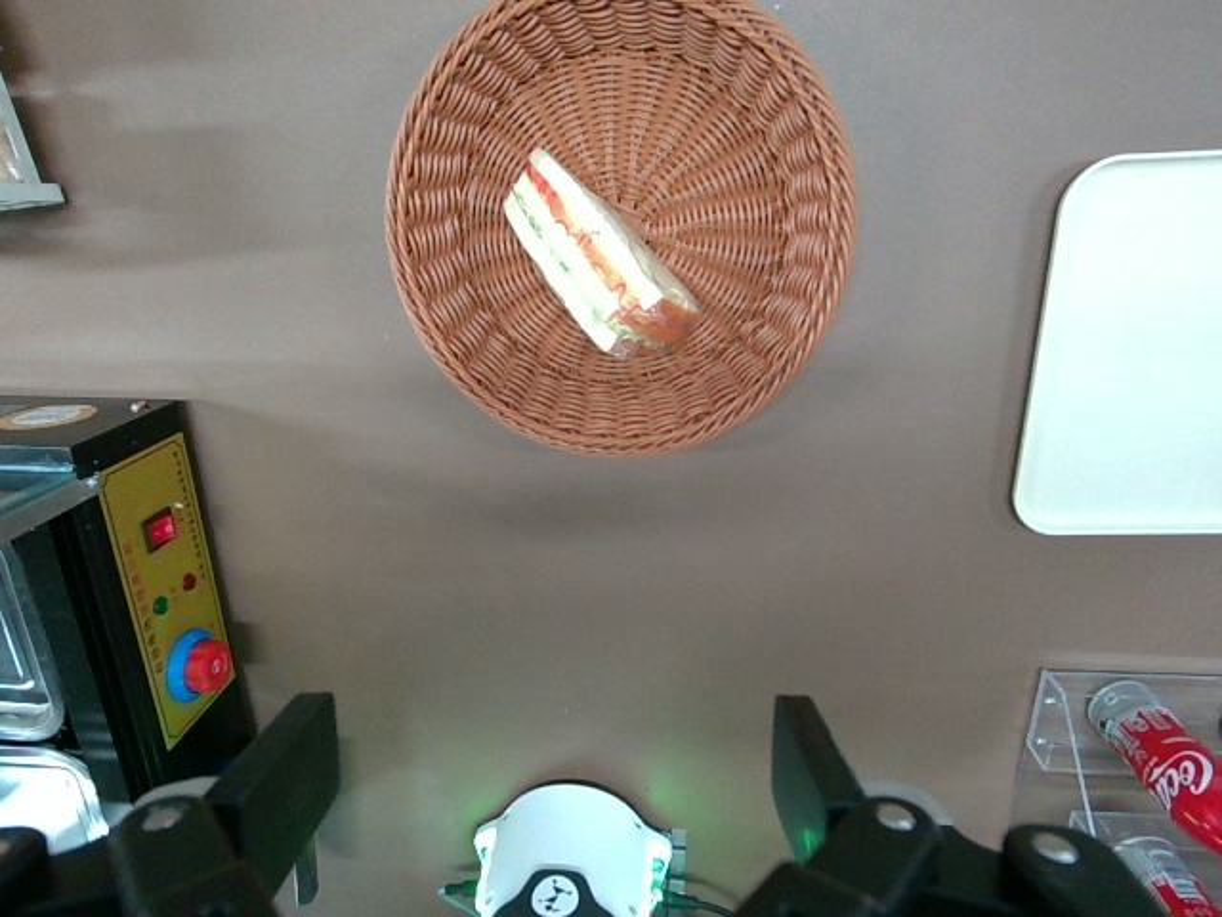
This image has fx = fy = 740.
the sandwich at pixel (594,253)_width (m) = 0.056
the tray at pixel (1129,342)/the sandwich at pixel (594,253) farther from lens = tray
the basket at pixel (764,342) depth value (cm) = 49.8
